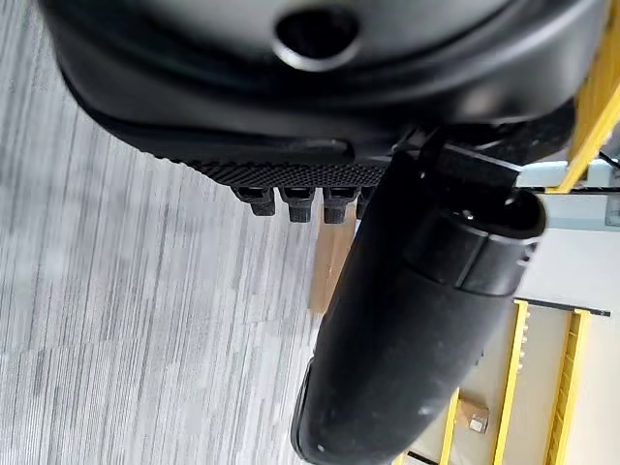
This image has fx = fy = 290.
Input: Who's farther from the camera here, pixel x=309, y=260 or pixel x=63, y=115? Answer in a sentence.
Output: It's pixel x=309, y=260.
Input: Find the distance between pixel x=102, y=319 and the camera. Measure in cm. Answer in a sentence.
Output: It's roughly 58.1 centimetres from the lens.
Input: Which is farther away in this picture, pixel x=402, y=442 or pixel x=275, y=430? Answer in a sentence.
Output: Pixel x=275, y=430 is deeper.
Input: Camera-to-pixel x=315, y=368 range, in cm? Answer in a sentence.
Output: It's 8.2 centimetres away.
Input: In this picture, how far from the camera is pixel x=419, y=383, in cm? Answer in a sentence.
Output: I'd say 6.9 centimetres.
